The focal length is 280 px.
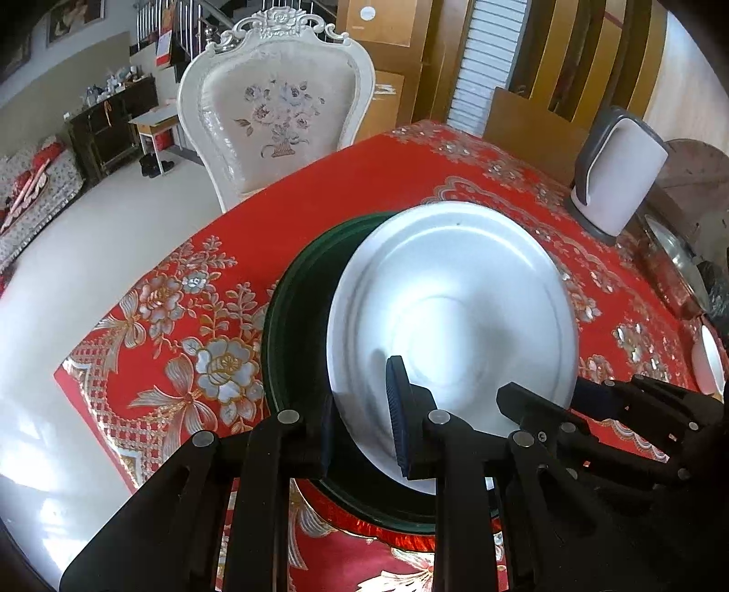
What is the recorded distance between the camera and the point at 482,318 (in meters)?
0.148

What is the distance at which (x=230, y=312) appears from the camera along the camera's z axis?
0.209 metres

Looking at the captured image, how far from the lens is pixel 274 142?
0.590 metres

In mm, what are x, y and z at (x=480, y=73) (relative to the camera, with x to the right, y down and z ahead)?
(425, -800, 689)

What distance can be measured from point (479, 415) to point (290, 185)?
1.050 ft

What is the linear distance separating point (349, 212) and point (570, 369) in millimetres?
260

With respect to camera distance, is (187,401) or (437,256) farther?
(187,401)

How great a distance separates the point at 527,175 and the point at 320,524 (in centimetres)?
62.9

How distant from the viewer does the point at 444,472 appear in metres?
0.057

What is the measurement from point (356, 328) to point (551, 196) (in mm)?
530

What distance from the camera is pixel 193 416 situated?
155 millimetres

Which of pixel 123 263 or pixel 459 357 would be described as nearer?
pixel 459 357

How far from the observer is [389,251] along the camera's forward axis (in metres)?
0.124

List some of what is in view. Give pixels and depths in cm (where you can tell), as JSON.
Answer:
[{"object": "ornate white chair", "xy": [274, 109], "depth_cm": 52.9}, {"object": "dark green plates", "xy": [296, 319]}, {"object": "white plate", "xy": [450, 310], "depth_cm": 14.7}, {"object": "red tablecloth", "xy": [292, 218], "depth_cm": 28.6}, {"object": "grey-and-white holder", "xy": [614, 173]}]

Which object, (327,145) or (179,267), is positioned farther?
(327,145)

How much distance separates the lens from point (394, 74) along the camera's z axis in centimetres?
77.9

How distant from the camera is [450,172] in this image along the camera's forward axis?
0.397m

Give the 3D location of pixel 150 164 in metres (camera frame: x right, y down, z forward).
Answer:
(-1.704, -1.083, 1.603)
